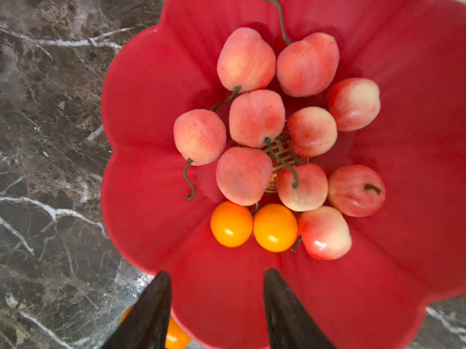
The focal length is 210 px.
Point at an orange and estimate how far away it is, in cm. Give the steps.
Pixel: (231, 221)
Endpoints: (211, 218), (252, 232)
Apparent size = √((252 - 211)² + (232 - 218)²) = 43 px
Actual size ≈ 3.2 cm
Depth = focal length × actual size / apparent size = 210 × 3.2 / 43 = 15.6 cm
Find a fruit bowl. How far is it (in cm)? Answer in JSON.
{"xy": [416, 42], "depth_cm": 12.8}
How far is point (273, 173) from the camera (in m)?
0.168
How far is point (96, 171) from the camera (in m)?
0.203
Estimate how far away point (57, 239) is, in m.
0.210
